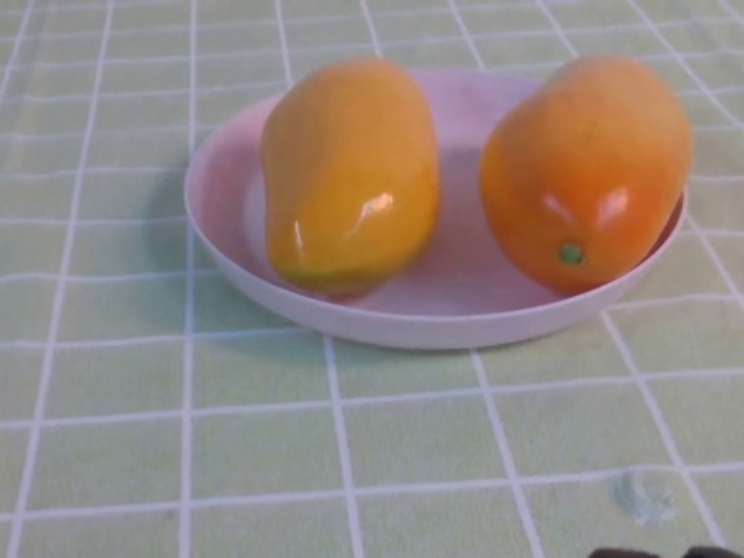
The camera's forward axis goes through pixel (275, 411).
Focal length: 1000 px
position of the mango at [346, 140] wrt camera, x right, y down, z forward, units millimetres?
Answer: (24, -92, 341)
